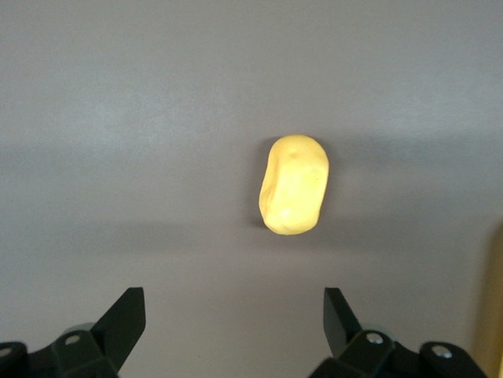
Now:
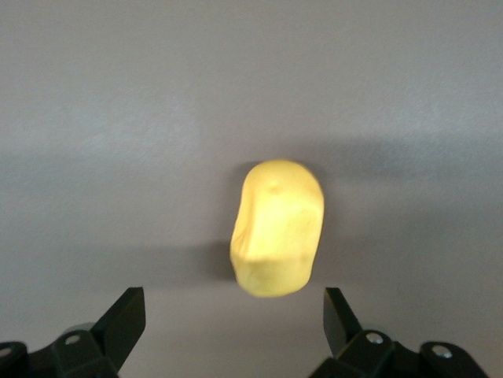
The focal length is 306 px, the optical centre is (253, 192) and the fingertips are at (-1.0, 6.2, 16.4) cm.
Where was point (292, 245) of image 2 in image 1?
[305, 194]
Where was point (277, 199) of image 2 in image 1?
[295, 162]
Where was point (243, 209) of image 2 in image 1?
[269, 170]
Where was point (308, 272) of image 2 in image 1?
[316, 215]
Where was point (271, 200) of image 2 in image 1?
[291, 162]
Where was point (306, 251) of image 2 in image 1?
[315, 199]
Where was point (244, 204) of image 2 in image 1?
[270, 166]
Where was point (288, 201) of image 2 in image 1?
[302, 163]
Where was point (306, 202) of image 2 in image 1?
[316, 164]
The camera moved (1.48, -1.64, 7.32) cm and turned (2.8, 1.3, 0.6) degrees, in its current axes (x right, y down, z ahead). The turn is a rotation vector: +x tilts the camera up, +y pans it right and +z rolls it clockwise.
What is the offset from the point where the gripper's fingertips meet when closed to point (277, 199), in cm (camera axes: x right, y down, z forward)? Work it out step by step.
Same point in image 1: (295, 162)
Lens distortion: small
Corrected for the turn = (295, 162) rotated by (-2.8, -1.3, -0.6) degrees = (288, 177)
Parallax in y = 177 - 199 = -22 px
Pixels from centre = 177 - 192 = -15 px
Depth = (focal length × move down - pixels from centre × move ahead) / parallax = (306 × (-1.64) - (-15) × 7.32) / (-22) = (-501.84 - (-109.8)) / (-22) = -392.04 / (-22) = 17.8 cm
Right of the camera = (x - centre x) × depth / focal length = (277 - 253) × 17.8 / 306 = 1.4 cm
Down from the camera = (y - centre y) × depth / focal length = (199 - 192) × 17.8 / 306 = 0.4 cm
Offset = (right, down, depth) - fingertips = (1.4, 0.4, 17.8) - (-1.0, 6.2, 16.4) = (2.4, -5.8, 1.4) cm
Would closing now pinch that exact spot? no
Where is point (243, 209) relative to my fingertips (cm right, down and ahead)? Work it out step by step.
Same point in image 1: (269, 170)
Lens distortion: small
Corrected for the turn = (269, 170) rotated by (-2.8, -1.3, -0.6) degrees = (262, 185)
Parallax in y = 185 - 209 = -24 px
Pixels from centre = 185 - 192 = -7 px
Depth = (focal length × move down - pixels from centre × move ahead) / parallax = (306 × (-1.64) - (-7) × 7.32) / (-24) = (-501.84 - (-51.24)) / (-24) = -450.6 / (-24) = 18.8 cm
Right of the camera = (x - centre x) × depth / focal length = (243 - 253) × 18.8 / 306 = -0.6 cm
Down from the camera = (y - centre y) × depth / focal length = (209 - 192) × 18.8 / 306 = 1.0 cm
Offset = (right, down, depth) - fingertips = (-0.6, 1.0, 18.8) - (-1.0, 6.2, 16.4) = (0.4, -5.2, 2.4) cm
Would closing now pinch that exact spot? no
